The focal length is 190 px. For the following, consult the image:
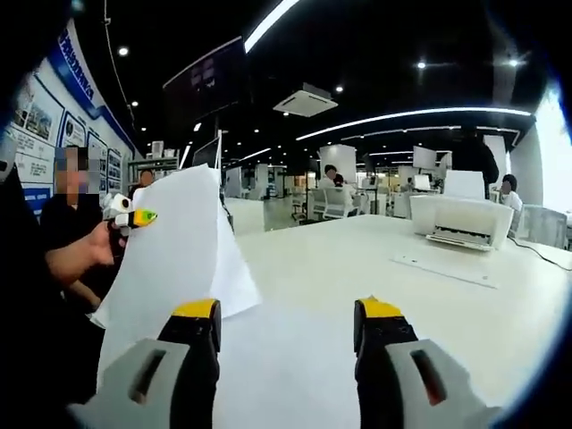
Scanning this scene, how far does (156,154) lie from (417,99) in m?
6.235

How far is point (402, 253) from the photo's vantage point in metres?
0.438

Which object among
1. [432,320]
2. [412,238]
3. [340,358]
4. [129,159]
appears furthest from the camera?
[129,159]

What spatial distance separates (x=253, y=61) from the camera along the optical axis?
6.835 feet

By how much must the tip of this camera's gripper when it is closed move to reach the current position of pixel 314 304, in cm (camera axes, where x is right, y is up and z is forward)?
(3.0, -7.5, 13.4)

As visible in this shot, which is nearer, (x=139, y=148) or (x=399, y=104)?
(x=399, y=104)

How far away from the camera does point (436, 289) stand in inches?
9.58

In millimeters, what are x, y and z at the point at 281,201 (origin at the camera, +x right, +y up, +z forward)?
(-154, 459, 5327)

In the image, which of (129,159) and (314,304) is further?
(129,159)

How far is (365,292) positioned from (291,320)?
0.451 ft

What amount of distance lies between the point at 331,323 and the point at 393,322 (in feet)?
0.546

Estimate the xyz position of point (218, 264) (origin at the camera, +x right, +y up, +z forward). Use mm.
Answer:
(-91, -62, 237)

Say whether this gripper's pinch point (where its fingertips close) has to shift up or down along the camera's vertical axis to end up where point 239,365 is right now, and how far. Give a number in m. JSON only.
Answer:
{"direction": "down", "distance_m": 0.095}

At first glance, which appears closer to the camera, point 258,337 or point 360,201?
point 258,337

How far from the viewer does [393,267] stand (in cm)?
36.3

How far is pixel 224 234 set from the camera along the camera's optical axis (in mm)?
257

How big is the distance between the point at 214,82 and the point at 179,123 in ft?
1.029

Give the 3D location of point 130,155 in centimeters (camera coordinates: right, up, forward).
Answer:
(-430.9, 172.9, 364.5)

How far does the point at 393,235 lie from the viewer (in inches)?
24.59

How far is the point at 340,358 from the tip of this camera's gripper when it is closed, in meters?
0.105

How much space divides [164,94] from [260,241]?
1.018 meters

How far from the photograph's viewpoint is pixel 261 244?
0.577 meters

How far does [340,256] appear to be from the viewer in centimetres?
46.4

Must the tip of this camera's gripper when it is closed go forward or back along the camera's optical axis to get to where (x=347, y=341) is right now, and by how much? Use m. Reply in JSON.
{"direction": "forward", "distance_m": 0.049}

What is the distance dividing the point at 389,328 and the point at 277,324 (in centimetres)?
18.3

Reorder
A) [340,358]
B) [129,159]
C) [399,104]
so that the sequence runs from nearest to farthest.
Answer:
[340,358], [399,104], [129,159]

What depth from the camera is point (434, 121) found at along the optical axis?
130.09 inches
